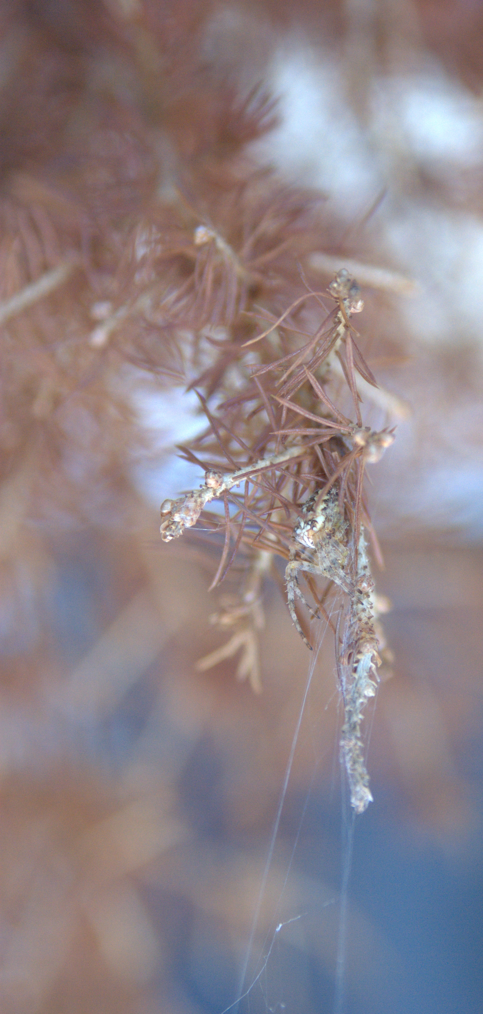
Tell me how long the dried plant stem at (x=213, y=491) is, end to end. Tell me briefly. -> Tip to tip, the dried plant stem at (x=213, y=491) measures about 2.5 centimetres.
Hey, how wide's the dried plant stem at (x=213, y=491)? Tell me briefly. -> The real width of the dried plant stem at (x=213, y=491) is roughly 0.4 centimetres.
